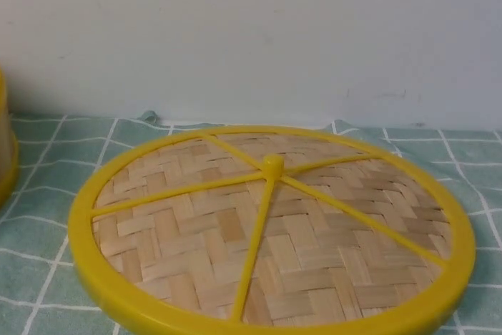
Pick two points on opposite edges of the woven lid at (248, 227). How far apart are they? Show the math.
Actual size ≈ 22.1 cm
Endpoints: (91, 223), (454, 234)
Size in pixels = √((454 − 91)² + (234 − 223)²) = 363 px
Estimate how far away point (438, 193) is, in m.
0.428
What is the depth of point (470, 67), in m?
0.535
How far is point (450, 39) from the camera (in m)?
0.523
